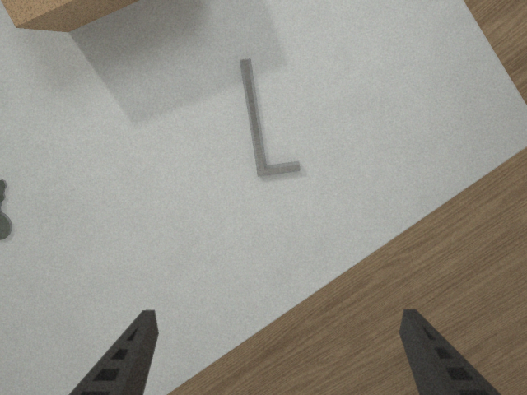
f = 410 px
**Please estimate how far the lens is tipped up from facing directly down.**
Around 20°.

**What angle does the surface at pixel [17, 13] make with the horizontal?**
Around 0°.

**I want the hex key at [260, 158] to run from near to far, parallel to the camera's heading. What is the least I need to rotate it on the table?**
Around 9°.

